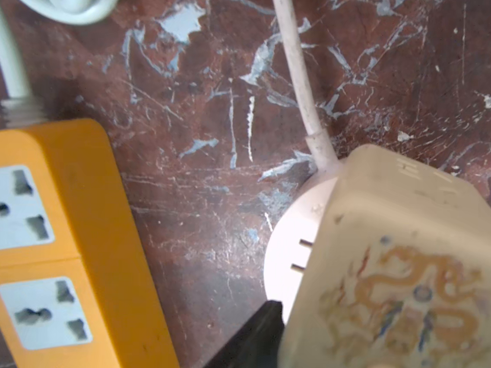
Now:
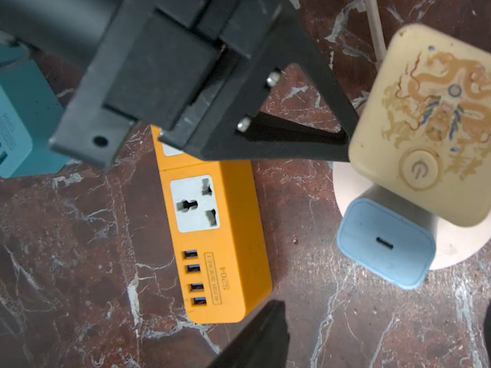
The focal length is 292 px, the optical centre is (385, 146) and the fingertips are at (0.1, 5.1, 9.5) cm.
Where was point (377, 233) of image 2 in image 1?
out of view
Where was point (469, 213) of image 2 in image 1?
out of view
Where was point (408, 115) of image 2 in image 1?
[359, 327]
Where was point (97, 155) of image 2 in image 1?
out of view
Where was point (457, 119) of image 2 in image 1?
[428, 328]
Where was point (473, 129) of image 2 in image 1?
[451, 338]
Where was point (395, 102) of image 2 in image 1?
[338, 312]
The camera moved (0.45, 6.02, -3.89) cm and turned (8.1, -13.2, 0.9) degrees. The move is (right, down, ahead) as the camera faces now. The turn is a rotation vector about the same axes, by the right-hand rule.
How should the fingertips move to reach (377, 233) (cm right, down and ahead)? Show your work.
In image 1: out of view, so can't triangulate
Estimated depth ~ 12.8 cm
Right of the camera ~ -0.4 cm
Down from the camera ~ 3.5 cm
From the fingertips = (right, down, depth) - fingertips = (-0.4, 3.5, 12.8) - (0.1, 5.1, 9.5) = (-0.5, -1.6, 3.3) cm
If I closed now, would that point be between the fingertips? no
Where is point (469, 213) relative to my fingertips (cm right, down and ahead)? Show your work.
In image 1: out of view, so can't triangulate
Estimated depth ~ 10.3 cm
Right of the camera ~ 2.9 cm
Down from the camera ~ 2.2 cm
From the fingertips = (right, down, depth) - fingertips = (2.9, 2.2, 10.3) - (0.1, 5.1, 9.5) = (2.8, -2.9, 0.8) cm
If I closed now, would that point be between the fingertips? no
